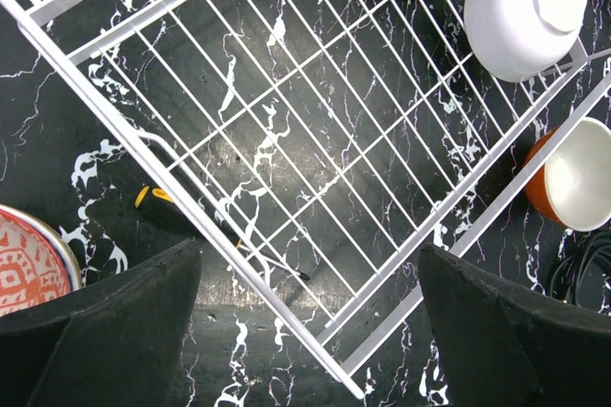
Input: How far does the arm still need to advance before the fingertips are even with the red-patterned bowl @ (14, 277)? Tell me briefly.
Output: 3.1 centimetres or so.
Input: Relative to the hand, does the red-patterned bowl @ (14, 277) fall on the left or right? Tell me briefly.
Output: Left, no doubt.
